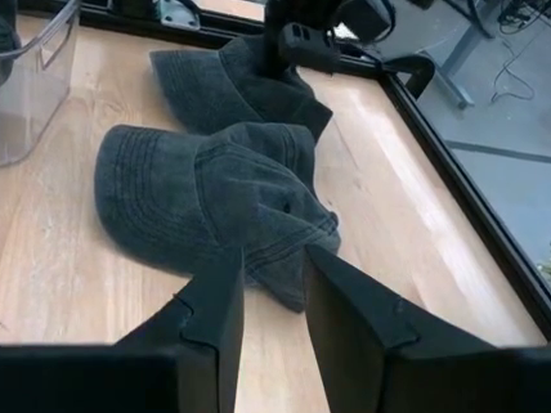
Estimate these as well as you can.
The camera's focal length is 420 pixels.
How big is the sideways gap from the hand to the brim @ (209, 106), and which way?
1) right 3.2 cm 2) left 3.2 cm

2) left 3.2 cm

How far must the jaws travel forward to reach the level of the brim @ (209, 106)?
1) 18.7 cm 2) 32.1 cm

2) 32.1 cm

